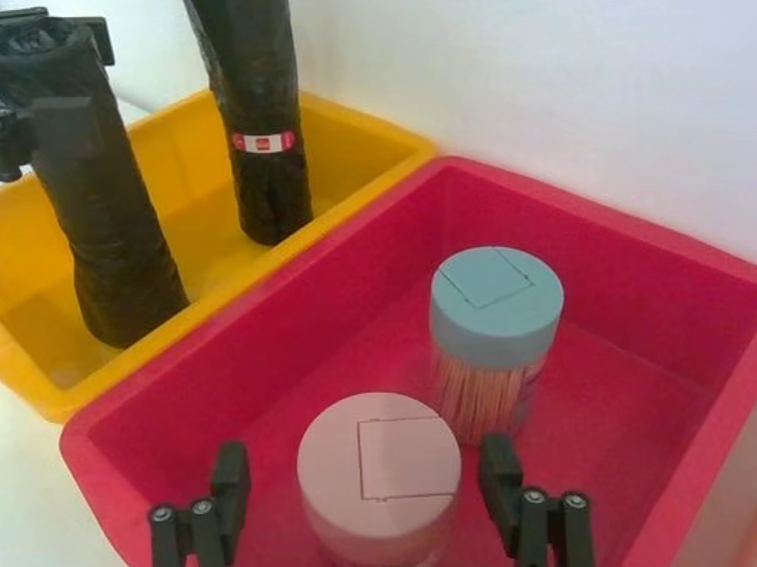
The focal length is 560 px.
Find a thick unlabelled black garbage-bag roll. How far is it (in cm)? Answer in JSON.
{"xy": [37, 59], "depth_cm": 19.8}
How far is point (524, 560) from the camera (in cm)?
13.0
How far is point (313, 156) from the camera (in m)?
0.36
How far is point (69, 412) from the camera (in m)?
0.20
